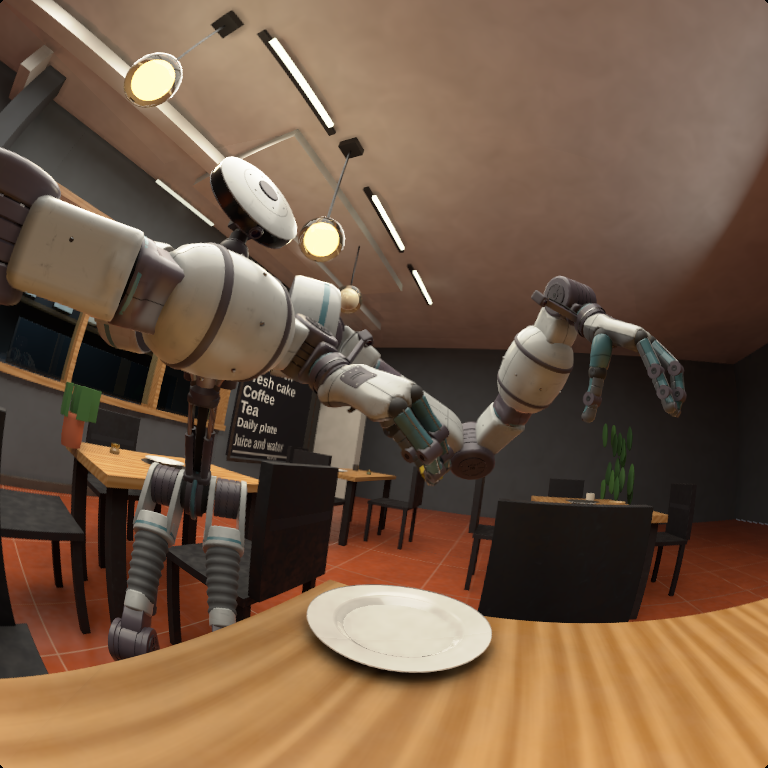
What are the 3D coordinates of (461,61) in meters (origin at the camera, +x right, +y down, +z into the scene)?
(0.513, -2.134, 1.356)

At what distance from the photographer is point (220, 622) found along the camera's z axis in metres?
0.49

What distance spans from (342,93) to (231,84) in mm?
907

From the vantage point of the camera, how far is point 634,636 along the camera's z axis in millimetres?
278

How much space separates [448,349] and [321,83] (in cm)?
577.7

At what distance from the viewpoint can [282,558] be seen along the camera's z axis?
903 millimetres

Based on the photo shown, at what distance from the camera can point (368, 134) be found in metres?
2.13

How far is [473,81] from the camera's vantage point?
1.50m

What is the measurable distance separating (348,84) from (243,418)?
413.9 centimetres

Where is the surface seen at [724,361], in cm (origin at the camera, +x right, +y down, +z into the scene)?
(746.2, -49.3, 432.2)

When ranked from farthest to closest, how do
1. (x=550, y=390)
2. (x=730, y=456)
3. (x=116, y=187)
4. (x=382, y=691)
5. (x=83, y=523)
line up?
1. (x=730, y=456)
2. (x=116, y=187)
3. (x=83, y=523)
4. (x=550, y=390)
5. (x=382, y=691)

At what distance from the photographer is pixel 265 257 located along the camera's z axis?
13.841 ft

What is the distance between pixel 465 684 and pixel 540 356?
53.6 centimetres

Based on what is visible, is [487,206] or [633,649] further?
[487,206]

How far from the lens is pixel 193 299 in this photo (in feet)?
0.80

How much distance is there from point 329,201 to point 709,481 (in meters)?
8.26

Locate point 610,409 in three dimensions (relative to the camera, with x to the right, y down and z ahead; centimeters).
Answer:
(447.4, 50.4, 535.5)

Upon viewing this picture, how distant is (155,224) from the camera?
8.854 feet

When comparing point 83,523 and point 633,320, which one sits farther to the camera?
point 633,320

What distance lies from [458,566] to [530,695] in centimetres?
291.1

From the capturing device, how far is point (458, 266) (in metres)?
3.92

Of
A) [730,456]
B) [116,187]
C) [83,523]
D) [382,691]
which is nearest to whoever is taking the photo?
[382,691]

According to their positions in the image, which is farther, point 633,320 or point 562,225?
point 633,320
